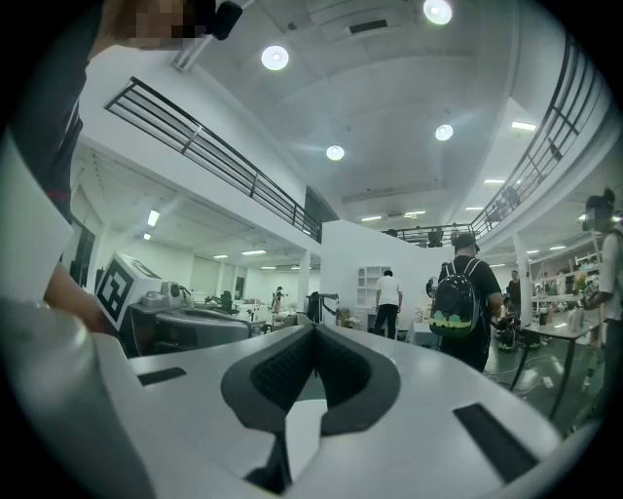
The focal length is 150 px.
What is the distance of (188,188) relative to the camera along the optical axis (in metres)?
2.357

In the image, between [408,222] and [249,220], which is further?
[408,222]

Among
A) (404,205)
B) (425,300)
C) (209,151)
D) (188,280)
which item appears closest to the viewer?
(209,151)

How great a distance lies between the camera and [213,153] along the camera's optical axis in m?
2.898

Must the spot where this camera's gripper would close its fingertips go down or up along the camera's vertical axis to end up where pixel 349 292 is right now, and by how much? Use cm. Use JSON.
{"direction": "down", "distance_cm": 165.0}

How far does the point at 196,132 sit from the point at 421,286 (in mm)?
8055

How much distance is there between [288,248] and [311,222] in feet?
5.714

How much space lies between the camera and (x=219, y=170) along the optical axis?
3.171m

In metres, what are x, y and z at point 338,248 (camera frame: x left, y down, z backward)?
(-1.021, 0.022, -6.110)

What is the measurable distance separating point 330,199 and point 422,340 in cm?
799.9

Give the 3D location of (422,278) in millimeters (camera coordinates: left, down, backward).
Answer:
(-3916, 1105, -4523)

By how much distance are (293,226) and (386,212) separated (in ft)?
26.362

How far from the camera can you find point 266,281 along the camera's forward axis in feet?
30.834

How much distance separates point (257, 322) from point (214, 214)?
125.69 inches

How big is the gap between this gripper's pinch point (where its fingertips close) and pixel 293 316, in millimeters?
3050

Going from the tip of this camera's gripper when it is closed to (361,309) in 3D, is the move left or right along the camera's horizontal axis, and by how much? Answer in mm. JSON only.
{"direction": "right", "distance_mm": 1594}

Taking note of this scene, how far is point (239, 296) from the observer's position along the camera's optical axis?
862.3 cm

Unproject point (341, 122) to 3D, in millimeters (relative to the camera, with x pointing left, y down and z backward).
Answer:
(-1027, -4731, -4516)

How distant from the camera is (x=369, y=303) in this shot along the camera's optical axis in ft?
15.876

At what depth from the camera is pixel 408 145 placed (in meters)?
5.233

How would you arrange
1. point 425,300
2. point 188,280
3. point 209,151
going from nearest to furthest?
point 209,151, point 425,300, point 188,280

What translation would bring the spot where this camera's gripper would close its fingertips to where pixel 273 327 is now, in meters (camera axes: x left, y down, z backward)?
(0.772, 1.479, -2.435)

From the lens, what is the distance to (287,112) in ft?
13.473

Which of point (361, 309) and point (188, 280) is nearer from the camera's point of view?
point (361, 309)

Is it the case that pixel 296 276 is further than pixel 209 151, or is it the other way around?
pixel 296 276

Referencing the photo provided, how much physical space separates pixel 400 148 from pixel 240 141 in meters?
6.613

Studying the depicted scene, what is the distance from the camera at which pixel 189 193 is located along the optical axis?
246.7cm
